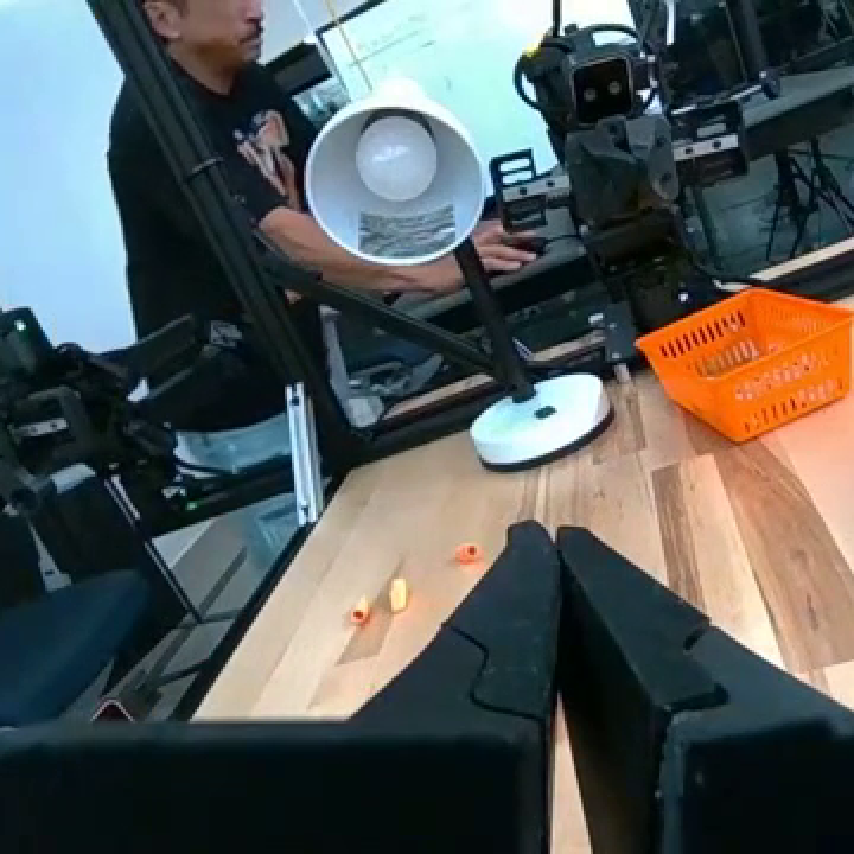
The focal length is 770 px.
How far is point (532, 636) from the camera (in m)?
0.071
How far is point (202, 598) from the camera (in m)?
2.905
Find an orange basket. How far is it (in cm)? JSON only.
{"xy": [741, 342], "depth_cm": 63.9}
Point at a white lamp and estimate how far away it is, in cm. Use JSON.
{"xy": [392, 164], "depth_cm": 55.9}
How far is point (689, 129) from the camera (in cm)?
55.5
